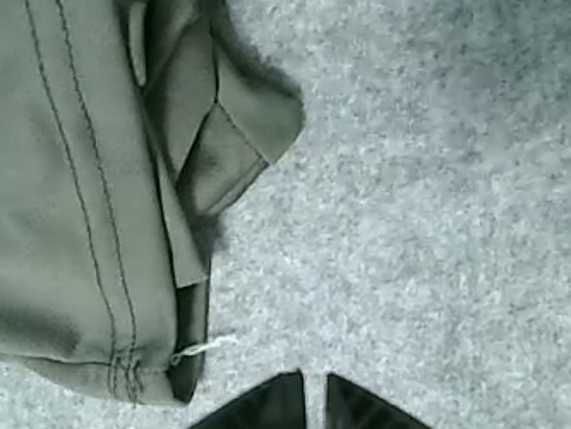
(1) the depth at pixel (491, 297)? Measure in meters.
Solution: 0.209 m.
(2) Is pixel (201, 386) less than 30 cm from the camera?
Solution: Yes.
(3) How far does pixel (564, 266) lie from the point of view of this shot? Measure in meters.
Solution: 0.203 m.
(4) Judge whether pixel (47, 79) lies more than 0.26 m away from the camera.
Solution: No.
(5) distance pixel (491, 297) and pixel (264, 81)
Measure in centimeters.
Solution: 8.5 cm.
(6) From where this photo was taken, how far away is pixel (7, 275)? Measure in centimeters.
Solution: 20.5 cm.
